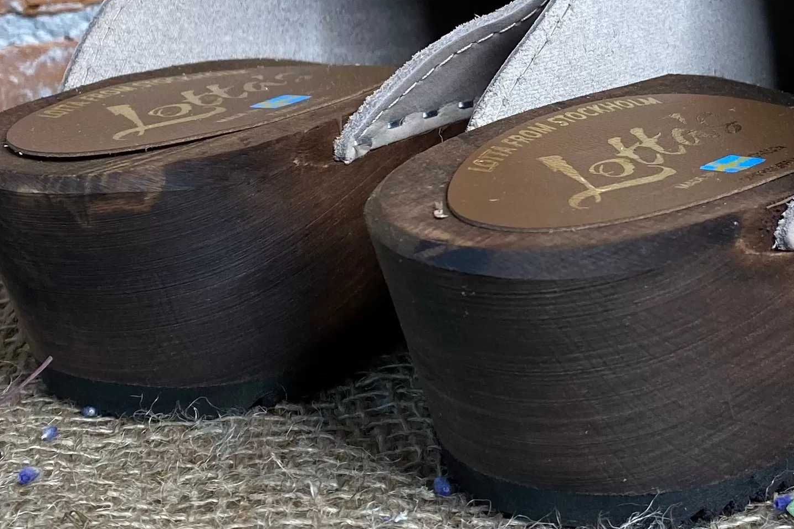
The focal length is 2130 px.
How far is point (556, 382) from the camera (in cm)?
39.0
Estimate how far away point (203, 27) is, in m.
0.557
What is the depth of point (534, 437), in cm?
39.7
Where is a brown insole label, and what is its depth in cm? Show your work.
Location: (190, 107)
Edges: (5, 135), (390, 71)
Size in the image = √((390 − 5)² + (135 − 71)²) = 390 px
Physical size ≈ 8.9 cm
Depth = focal length × physical size / size in the image = 2130 × 8.9 / 390 = 48.6 cm
